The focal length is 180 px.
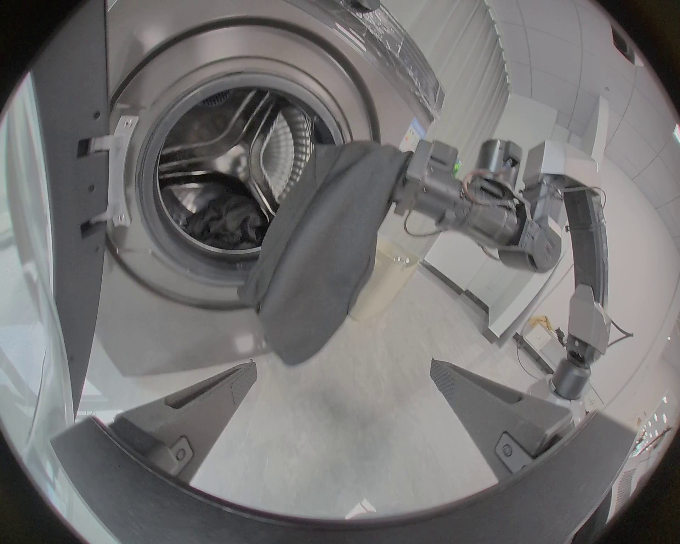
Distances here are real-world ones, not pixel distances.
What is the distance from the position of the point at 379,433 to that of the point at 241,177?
826 mm

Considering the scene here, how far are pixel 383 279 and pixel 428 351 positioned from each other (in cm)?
50.9

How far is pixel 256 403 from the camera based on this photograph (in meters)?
0.376

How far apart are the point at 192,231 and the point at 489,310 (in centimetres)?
275.6

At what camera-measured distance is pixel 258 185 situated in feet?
1.540

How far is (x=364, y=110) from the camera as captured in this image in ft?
0.754

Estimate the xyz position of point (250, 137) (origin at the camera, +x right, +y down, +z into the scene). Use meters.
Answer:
(-0.222, -0.335, 0.372)

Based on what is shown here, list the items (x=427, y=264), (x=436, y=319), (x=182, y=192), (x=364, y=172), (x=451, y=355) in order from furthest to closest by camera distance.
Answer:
(x=427, y=264), (x=436, y=319), (x=451, y=355), (x=182, y=192), (x=364, y=172)

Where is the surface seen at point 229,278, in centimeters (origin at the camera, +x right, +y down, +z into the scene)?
(-19.0, 1.2, 28.8)

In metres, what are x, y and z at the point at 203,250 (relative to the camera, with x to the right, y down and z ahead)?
(-0.240, -0.036, 0.277)

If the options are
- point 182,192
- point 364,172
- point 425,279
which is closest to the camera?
point 364,172

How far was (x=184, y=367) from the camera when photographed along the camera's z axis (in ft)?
1.075

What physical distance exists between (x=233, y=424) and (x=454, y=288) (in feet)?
8.443

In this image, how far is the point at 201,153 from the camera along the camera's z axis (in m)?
0.328

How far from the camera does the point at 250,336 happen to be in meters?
0.406

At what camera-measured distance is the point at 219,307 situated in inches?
11.96

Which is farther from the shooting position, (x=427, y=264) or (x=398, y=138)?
(x=427, y=264)

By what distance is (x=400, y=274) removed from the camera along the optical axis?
0.777 m

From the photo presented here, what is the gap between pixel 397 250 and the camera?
1013 millimetres

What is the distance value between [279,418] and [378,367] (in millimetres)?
411

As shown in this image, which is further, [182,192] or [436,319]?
[436,319]

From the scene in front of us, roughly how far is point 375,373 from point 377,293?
1.035 feet

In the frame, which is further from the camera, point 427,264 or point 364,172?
point 427,264
